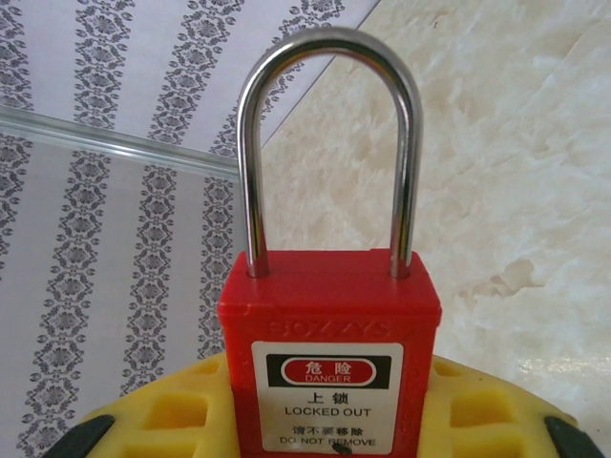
depth from camera for pixel (356, 378) The camera is 2.8 inches from pixel (356, 378).
Who's closer to the camera, pixel (453, 167) or the red padlock seen at (329, 314)? The red padlock seen at (329, 314) is in front.
Can you see whether pixel (443, 217) or the silver shackle seen at (329, 40) is farther from the camera? Pixel (443, 217) is the more distant one.
Estimate the distance between the camera and pixel (373, 58). Estimated at 2.5 inches.
In this image, which is closer: pixel (576, 334) or pixel (184, 320)? Pixel (576, 334) is nearer.
Camera distance of pixel (257, 280)? It's roughly 2.9 inches from the lens.
